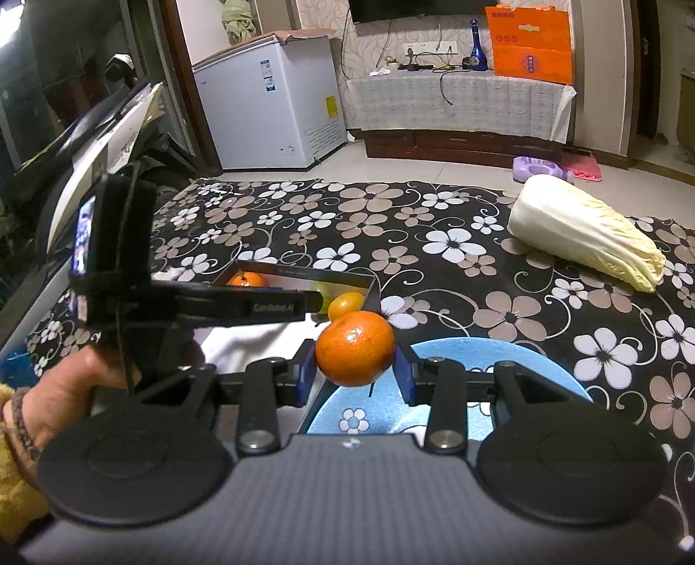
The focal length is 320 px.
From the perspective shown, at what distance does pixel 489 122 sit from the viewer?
4.727ft

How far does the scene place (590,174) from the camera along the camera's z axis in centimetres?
134.2

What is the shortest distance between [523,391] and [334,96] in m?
2.29

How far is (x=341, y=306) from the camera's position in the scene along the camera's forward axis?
291mm

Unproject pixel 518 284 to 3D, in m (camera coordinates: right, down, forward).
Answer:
(0.176, 0.018, 0.312)

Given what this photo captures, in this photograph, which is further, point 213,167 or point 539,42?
point 213,167

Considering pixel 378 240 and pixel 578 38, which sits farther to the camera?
pixel 578 38

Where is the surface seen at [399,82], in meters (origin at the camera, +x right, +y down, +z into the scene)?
(0.252, -0.991, 1.516)

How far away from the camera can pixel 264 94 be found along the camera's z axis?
5.510ft

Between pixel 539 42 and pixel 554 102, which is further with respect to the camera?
pixel 554 102

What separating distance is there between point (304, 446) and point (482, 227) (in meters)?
0.40

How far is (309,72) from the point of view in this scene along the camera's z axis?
171.9 cm

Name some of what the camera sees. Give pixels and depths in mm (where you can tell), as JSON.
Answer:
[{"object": "flowered table", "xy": [435, 217], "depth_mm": 438}, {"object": "mandarin", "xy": [354, 348], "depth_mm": 127}, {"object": "blue plate", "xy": [519, 357]}]

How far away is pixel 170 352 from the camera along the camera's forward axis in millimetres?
177

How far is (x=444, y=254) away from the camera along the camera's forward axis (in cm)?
36.9

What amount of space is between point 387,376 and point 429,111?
5.453ft

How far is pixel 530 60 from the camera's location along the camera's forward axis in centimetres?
113.9

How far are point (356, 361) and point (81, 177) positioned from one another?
1196mm
